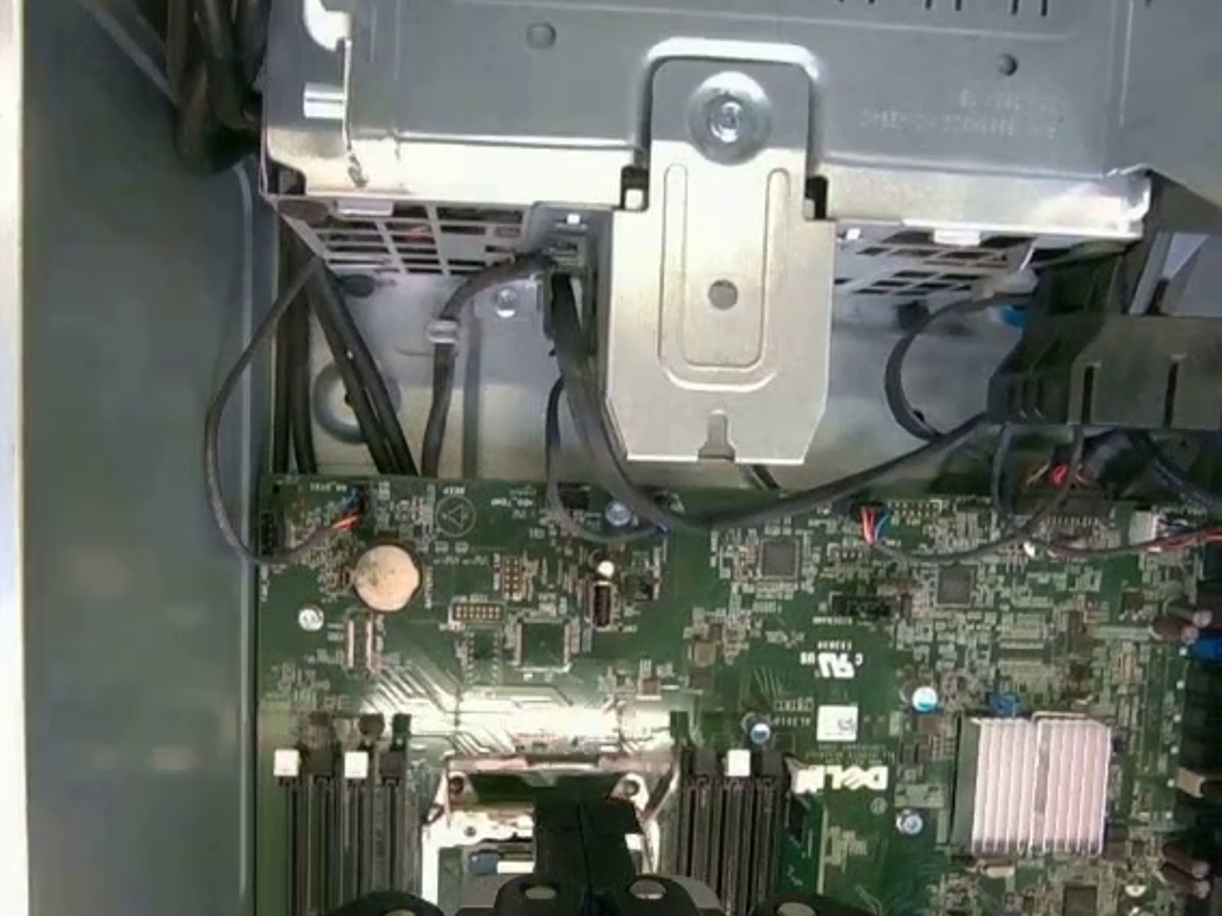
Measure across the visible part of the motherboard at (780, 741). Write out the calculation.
True size ≈ 30.7 cm
Endpoints: (260, 699), (1205, 776)
Size in the image = √((1205 - 260)² + (776 - 699)²) = 948 px
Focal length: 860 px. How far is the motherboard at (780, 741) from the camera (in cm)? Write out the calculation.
Depth = focal length · true size / size in the image = 860 · 30.7 / 948 = 27.9 cm
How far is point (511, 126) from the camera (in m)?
0.178
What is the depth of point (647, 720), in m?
0.273
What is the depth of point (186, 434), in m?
0.204
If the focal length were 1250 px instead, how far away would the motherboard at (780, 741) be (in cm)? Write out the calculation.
Depth = focal length · true size / size in the image = 1250 · 30.7 / 948 = 40.5 cm
